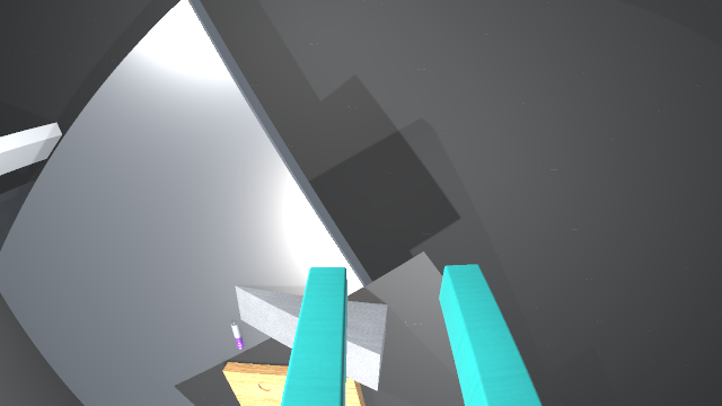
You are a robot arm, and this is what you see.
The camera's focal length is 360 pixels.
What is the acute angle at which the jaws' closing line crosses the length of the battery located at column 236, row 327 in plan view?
88°
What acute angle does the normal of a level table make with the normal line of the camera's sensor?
21°
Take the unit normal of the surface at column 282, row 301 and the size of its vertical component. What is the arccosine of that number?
90°
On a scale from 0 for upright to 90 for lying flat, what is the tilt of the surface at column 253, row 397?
90°
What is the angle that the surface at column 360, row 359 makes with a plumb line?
66°
